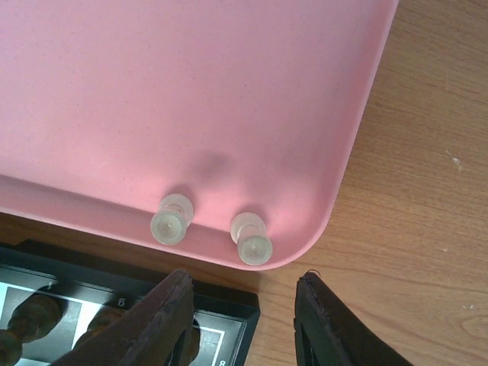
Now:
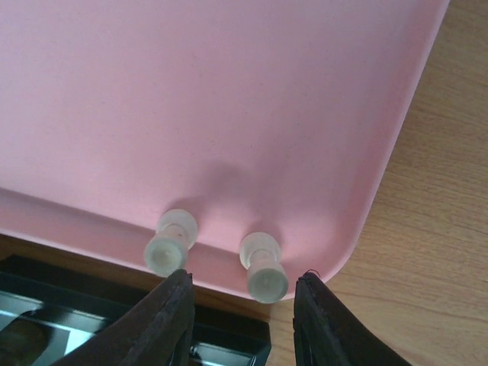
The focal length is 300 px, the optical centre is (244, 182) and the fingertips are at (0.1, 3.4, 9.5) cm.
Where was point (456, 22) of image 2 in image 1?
[403, 33]
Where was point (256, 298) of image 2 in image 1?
[245, 263]
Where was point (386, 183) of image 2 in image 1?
[354, 167]
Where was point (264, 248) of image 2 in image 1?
[252, 224]
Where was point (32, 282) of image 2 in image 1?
[48, 260]
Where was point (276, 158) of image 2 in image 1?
[260, 148]
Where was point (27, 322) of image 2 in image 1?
[44, 296]
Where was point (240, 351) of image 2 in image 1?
[232, 316]
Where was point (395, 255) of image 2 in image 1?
[364, 230]
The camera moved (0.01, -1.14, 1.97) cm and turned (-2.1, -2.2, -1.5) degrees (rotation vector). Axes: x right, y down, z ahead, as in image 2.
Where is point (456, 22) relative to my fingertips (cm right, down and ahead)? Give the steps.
Match in image 1: (403, 33)
Lens distortion: small
Corrected for the turn = (403, 33) rotated by (2.1, 2.2, 1.5) degrees = (426, 20)
Shift in x = 426 - 456 = -30 px
Pixels from centre = 426 - 244 = 182 px
Depth = (focal length * move right - pixels from centre * move ahead) / shift = (300 * 0.01 - 182 * 1.97) / (-30) = (3 - 358.54) / (-30) = -355.54 / (-30) = 11.9 cm
Right of the camera = (x - centre x) * depth / focal length = (456 - 244) * 11.9 / 300 = 8.4 cm
Down from the camera = (y - centre y) * depth / focal length = (22 - 182) * 11.9 / 300 = -6.3 cm
From the fingertips = (right, down, depth) - fingertips = (8.4, -6.3, 11.9) - (0.1, 3.4, 9.5) = (8.3, -9.7, 2.4) cm
Between the fingers? no
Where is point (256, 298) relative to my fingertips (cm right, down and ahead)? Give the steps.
Match in image 1: (245, 263)
Lens distortion: small
Corrected for the turn = (245, 263) rotated by (2.1, 2.2, 1.5) degrees = (255, 252)
Shift in y = 252 - 298 = -46 px
Pixels from centre = 252 - 182 = 70 px
Depth = (focal length * move down - pixels from centre * move ahead) / shift = (300 * (-1.14) - 70 * 1.97) / (-46) = (-342 - 137.9) / (-46) = -479.9 / (-46) = 10.4 cm
Right of the camera = (x - centre x) * depth / focal length = (256 - 244) * 10.4 / 300 = 0.4 cm
Down from the camera = (y - centre y) * depth / focal length = (298 - 182) * 10.4 / 300 = 4.0 cm
From the fingertips = (right, down, depth) - fingertips = (0.4, 4.0, 10.4) - (0.1, 3.4, 9.5) = (0.3, 0.6, 0.9) cm
Between the fingers? yes
